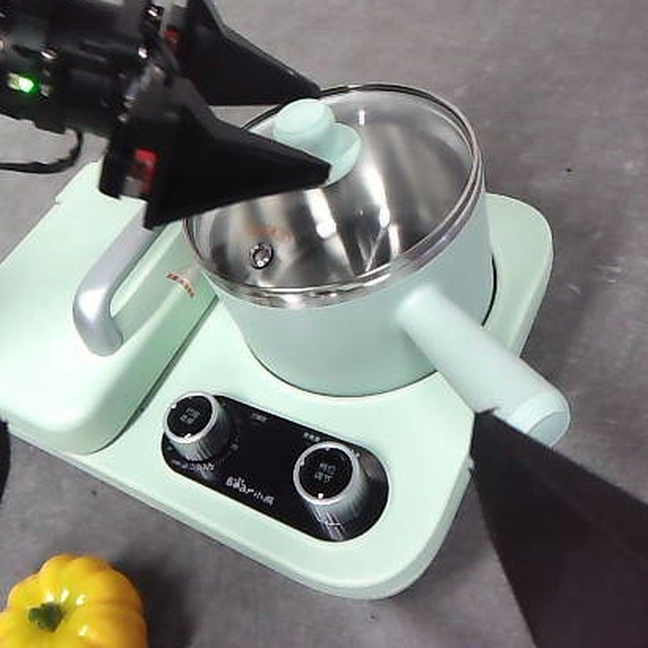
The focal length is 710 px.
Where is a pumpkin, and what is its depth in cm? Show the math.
Location: (70, 604)
Endpoints: (5, 601), (142, 601)
Span in pixels = 142 − 5 = 137 px
True span ≈ 7.5 cm
Distance from the camera = focal length × true span / span in pixels = 710 × 7.5 / 137 = 38.9 cm
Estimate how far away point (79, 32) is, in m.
0.30
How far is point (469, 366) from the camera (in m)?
0.30
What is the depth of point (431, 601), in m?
0.36
